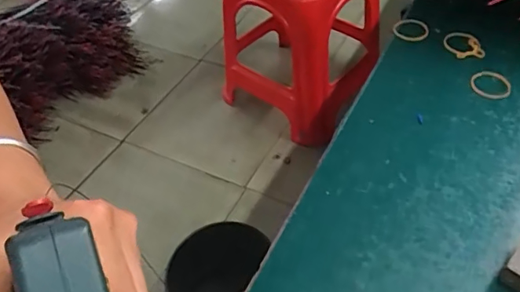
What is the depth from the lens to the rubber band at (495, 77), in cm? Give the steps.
Opposite edges: (469, 80), (511, 89)
True span across the view ≈ 3.7 cm
Apparent span = √((511 − 469)² + (89 − 80)²) = 43 px
Focal length ≈ 490 px
Depth = focal length × true span / apparent span = 490 × 3.7 / 43 = 42.2 cm
